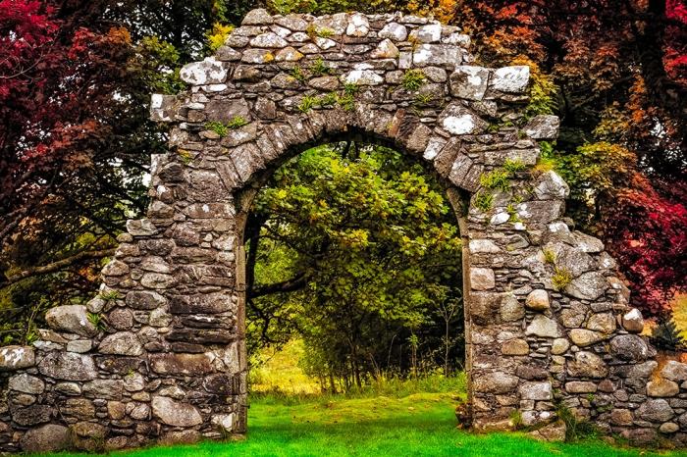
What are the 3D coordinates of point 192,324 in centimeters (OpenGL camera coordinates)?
(-156, -99, -636)

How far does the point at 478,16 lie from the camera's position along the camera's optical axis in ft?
21.2

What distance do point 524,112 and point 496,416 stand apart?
124 inches

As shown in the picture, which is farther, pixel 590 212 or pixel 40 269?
pixel 590 212

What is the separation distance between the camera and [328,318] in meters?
11.8

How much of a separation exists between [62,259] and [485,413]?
655cm

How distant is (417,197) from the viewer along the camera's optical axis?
10.0 metres

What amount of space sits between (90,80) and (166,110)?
225cm

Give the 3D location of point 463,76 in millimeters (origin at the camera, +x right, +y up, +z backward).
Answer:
(1260, 1600, -6441)

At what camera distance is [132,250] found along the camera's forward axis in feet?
21.2

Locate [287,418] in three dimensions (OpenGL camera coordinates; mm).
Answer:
(-787, -2649, -8570)

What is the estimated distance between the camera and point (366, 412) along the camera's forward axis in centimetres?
831

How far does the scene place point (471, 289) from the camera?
633 centimetres

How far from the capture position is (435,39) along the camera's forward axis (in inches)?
255

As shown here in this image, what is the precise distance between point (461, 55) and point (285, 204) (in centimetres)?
334

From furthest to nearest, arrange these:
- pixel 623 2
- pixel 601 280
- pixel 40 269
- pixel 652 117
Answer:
pixel 652 117
pixel 40 269
pixel 601 280
pixel 623 2

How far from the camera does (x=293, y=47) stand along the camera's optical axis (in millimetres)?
6543

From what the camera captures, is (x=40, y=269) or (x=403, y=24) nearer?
(x=403, y=24)

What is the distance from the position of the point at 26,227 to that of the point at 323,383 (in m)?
6.57

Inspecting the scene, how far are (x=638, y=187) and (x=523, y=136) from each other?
4.55 m

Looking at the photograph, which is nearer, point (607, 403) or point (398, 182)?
point (607, 403)

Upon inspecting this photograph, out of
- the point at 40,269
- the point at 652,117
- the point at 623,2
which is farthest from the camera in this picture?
the point at 652,117

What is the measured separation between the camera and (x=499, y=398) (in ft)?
20.3
